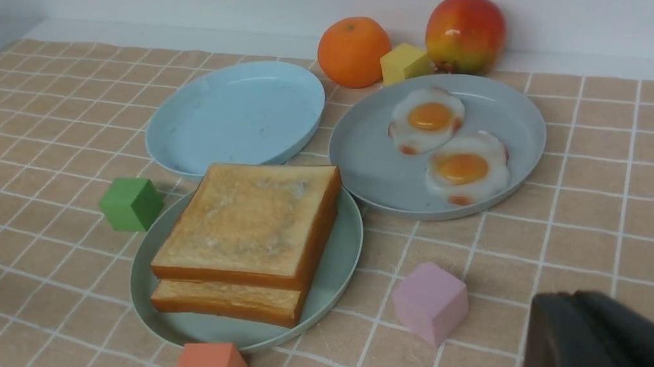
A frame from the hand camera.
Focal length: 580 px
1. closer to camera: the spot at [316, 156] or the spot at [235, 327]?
For the spot at [316, 156] versus the spot at [235, 327], closer to the camera is the spot at [235, 327].
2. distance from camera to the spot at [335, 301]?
Relative to the camera, the spot at [335, 301] sits at a depth of 16.3 in.
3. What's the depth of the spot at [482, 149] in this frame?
In this image, the depth of the spot at [482, 149] is roughly 19.7 in.
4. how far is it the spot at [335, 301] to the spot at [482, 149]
The segment joining the spot at [335, 301] and the spot at [482, 149] has a length of 7.5 in.
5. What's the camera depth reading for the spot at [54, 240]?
Along the camera's viewing axis, the spot at [54, 240] is 21.9 in out.
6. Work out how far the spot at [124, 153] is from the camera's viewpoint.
The spot at [124, 153] lies at roughly 25.1 in from the camera.
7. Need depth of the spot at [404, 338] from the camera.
The spot at [404, 338] is at a depth of 15.5 in.
